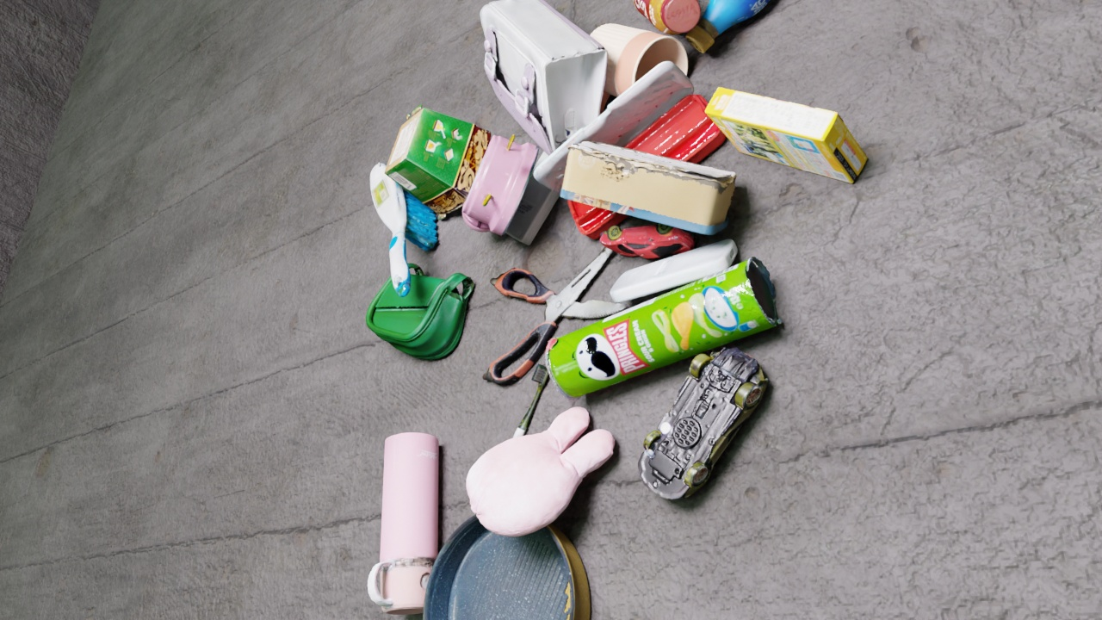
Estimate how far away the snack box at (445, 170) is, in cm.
107.1
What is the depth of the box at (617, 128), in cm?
88.8
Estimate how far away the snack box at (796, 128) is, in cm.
77.1
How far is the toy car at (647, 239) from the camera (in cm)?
85.6
